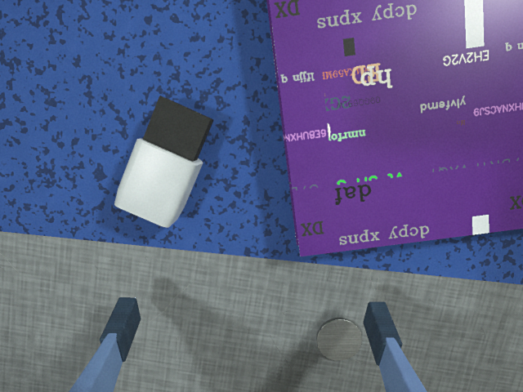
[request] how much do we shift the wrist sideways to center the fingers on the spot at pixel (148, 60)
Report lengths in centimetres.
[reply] 4 left
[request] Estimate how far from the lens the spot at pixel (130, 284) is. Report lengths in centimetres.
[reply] 15
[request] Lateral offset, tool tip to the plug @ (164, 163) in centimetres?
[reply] 3 left
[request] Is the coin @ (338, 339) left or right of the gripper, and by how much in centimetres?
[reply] 4 right
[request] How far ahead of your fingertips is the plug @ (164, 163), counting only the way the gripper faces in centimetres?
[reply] 2
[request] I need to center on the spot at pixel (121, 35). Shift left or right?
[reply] left
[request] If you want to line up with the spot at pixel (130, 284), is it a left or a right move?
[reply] left
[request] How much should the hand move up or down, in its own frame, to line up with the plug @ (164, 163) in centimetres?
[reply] 5 up
